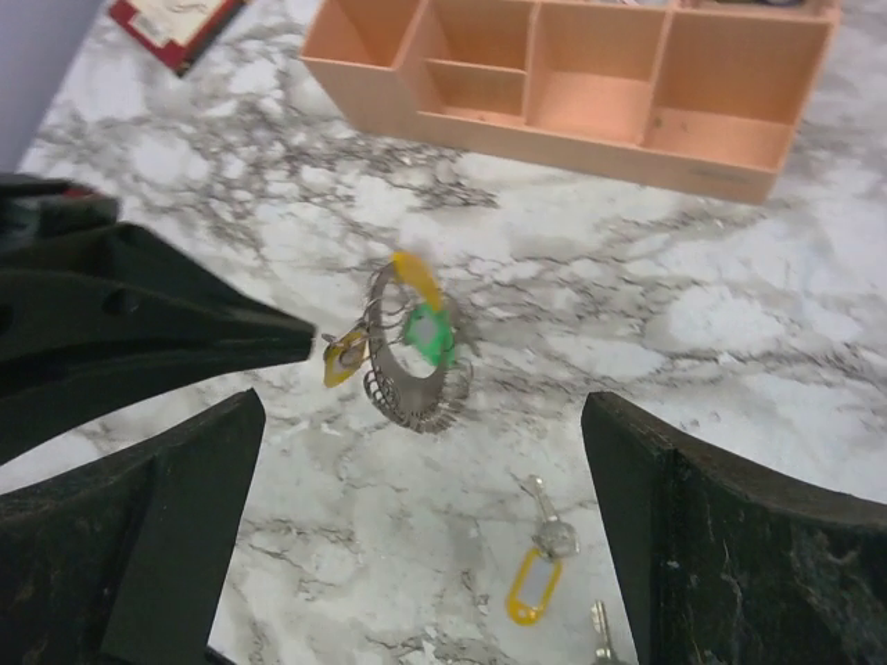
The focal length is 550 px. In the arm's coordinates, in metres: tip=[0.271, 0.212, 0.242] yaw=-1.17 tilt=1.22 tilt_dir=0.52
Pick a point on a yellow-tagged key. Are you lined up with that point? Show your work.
Yellow-tagged key: pixel (537, 578)
Where the gripper would land if it went straight down: (541, 465)
Gap right in the picture ≈ -0.008 m
Gap up in the picture ≈ -0.069 m
Picture right, in the arm's axes = (cos(yaw), sin(yaw)) = (cos(-1.17), sin(-1.17)) = (0.390, -0.921)
Picture up, in the arm's axes = (-sin(yaw), cos(yaw)) = (0.921, 0.390)
Move = gap right × picture right + gap up × picture up = -0.008 × (0.390, -0.921) + (-0.069) × (0.921, 0.390) = (-0.067, -0.020) m
Goal = tip + move = (0.271, 0.212) + (-0.067, -0.020) = (0.204, 0.192) m
Length of the move = √((-0.067)² + (-0.020)²) = 0.070 m
Lined up (within 0.02 m)? 0.070 ≥ 0.02, so no
